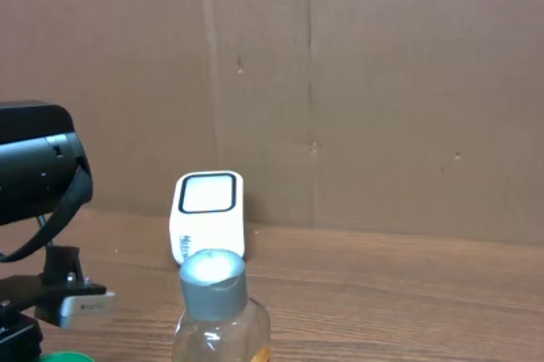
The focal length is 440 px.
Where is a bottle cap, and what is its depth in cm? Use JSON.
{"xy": [213, 268], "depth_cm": 20.6}
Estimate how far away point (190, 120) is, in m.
0.647
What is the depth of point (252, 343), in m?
0.218
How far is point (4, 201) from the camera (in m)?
0.240
